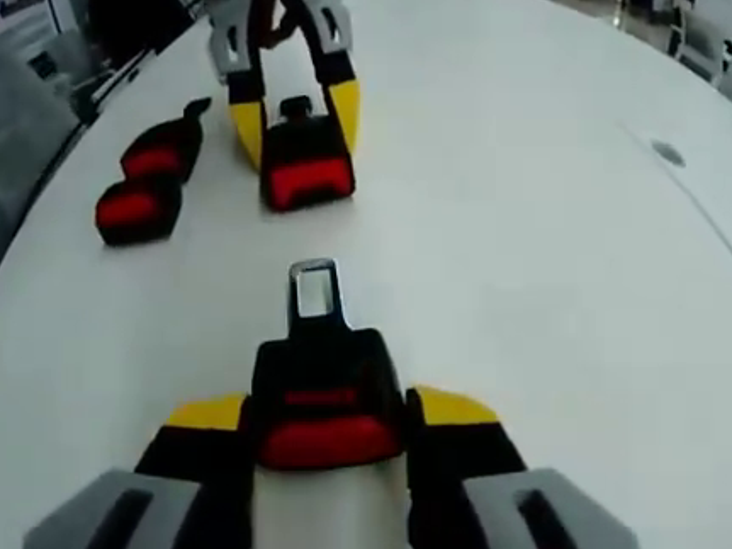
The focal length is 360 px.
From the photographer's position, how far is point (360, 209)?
19.7cm

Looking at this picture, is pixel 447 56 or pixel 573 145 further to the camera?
pixel 447 56

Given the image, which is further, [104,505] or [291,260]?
[291,260]

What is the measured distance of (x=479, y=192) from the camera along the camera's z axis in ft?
0.67

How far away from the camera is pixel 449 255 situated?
17.4cm

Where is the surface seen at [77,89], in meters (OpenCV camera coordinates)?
(-1.370, -0.868, 1.124)

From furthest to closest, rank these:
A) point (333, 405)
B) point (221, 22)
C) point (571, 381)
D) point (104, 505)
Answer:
1. point (221, 22)
2. point (571, 381)
3. point (333, 405)
4. point (104, 505)

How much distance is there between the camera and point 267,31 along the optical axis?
0.22 m

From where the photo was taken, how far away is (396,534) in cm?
9.8

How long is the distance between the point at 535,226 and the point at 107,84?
79.3 cm

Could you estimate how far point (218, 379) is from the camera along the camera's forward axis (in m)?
0.14

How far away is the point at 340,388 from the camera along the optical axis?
0.11 m

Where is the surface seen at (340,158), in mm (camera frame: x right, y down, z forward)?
(-13, -61, 182)

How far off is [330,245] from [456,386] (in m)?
0.09

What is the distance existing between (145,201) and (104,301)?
62 millimetres

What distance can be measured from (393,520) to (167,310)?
0.453 feet

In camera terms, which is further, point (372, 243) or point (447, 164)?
point (447, 164)

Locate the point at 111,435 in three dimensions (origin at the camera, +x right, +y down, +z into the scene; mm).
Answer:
(-105, 74, 114)

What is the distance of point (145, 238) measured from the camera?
182mm

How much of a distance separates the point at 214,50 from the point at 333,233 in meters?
0.14

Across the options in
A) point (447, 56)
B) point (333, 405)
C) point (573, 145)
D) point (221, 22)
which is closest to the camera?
point (333, 405)

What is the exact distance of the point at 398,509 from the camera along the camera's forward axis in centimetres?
10.4

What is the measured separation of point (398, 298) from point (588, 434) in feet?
0.34
